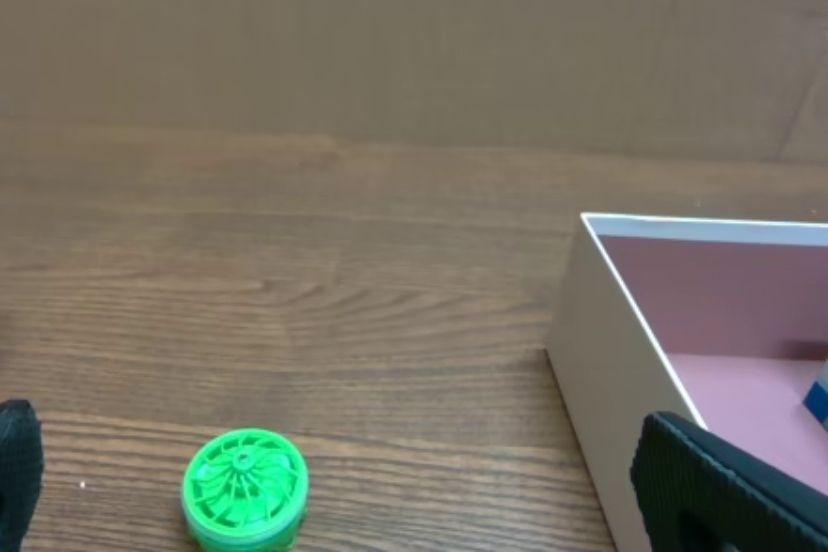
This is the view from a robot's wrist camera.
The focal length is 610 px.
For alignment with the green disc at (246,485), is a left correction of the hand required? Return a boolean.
true
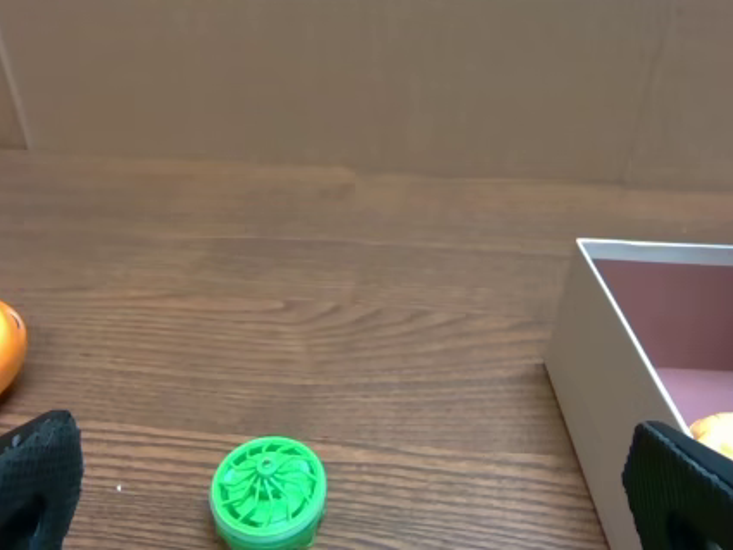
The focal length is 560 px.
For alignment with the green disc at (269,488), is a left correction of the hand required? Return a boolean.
true
